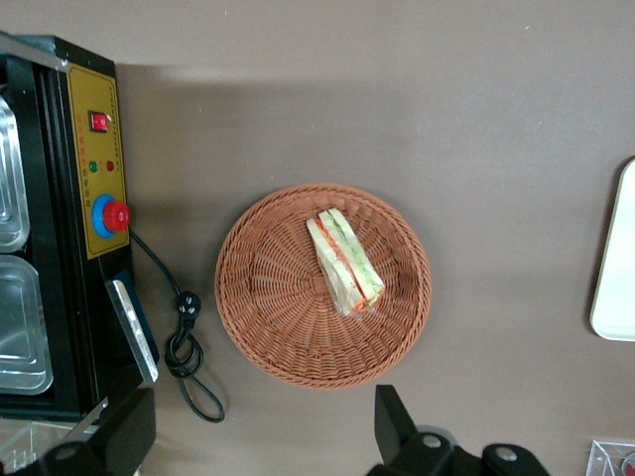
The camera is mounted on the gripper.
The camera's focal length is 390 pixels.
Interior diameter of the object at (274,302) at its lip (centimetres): 27.1
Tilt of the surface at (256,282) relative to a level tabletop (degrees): 2
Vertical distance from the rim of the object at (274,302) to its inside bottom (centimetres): 4.8
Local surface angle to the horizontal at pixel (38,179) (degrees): 2
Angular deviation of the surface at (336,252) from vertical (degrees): 39
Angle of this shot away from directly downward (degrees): 12
